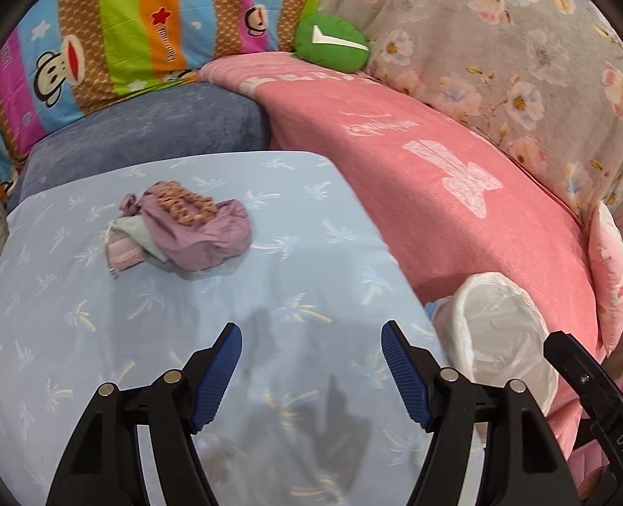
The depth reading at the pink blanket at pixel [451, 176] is 42.7 cm.
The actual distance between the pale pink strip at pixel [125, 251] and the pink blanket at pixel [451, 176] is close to 53.8 cm.
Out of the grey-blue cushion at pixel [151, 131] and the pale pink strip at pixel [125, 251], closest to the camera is the pale pink strip.
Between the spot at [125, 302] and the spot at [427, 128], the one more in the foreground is the spot at [125, 302].
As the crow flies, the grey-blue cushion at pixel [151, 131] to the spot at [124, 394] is 60.1 cm.
